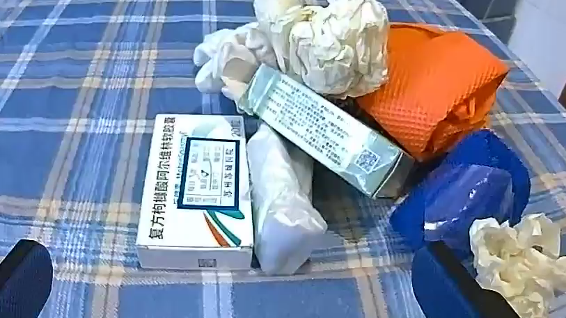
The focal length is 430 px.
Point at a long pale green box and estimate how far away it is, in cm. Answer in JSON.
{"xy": [324, 131], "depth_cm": 19.1}
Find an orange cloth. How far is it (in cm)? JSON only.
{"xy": [437, 82], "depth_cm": 20.3}
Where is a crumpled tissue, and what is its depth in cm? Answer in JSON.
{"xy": [521, 264], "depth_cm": 14.5}
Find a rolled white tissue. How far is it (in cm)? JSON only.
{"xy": [283, 207], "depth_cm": 17.2}
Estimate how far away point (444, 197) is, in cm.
17.4
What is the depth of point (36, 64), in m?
0.309
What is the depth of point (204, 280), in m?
0.176
